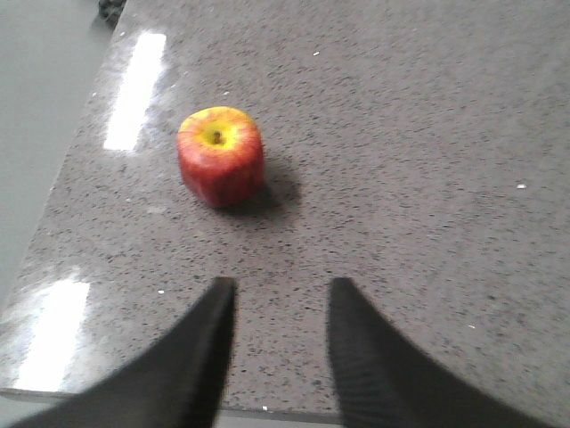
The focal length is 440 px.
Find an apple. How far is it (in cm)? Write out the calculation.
Pixel: (218, 138)
Endpoints: (214, 107), (228, 205)
Size in the image = √((228 - 214)² + (205 - 107)²) = 99 px
True size ≈ 7.4 cm
Distance = focal length · true size / size in the image = 440 · 7.4 / 99 = 32.9 cm
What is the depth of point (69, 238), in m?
0.336
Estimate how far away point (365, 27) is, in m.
0.500
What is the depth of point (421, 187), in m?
0.375
